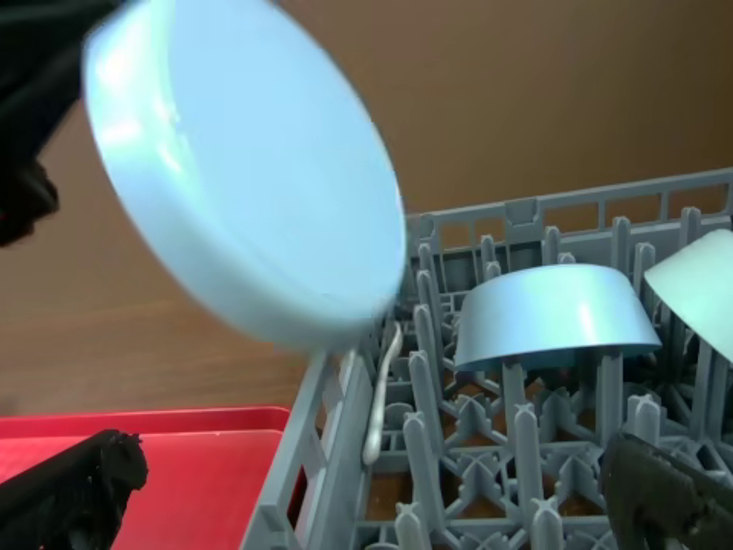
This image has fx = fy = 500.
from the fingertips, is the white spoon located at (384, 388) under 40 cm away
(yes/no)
Yes
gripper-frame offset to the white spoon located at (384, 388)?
Right 1.1 cm, down 15.1 cm, forward 21.6 cm
